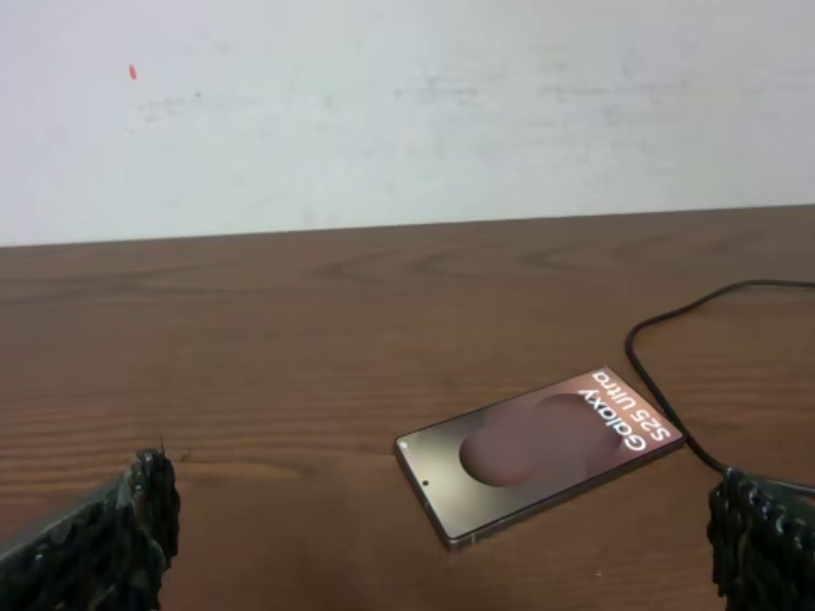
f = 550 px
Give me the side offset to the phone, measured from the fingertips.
1.7 inches to the right
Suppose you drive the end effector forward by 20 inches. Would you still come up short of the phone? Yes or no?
no
